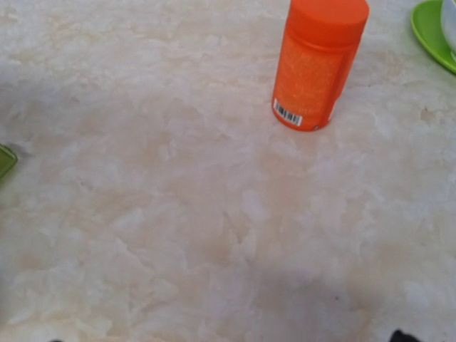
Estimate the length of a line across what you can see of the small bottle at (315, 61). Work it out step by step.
Real size ~ 4.9 cm
Endpoints: (280, 53), (349, 69)
Size in the image = sqrt((349 - 280)**2 + (69 - 53)**2) = 71 px
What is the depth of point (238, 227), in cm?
24.6
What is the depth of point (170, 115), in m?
0.297
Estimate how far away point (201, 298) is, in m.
0.220
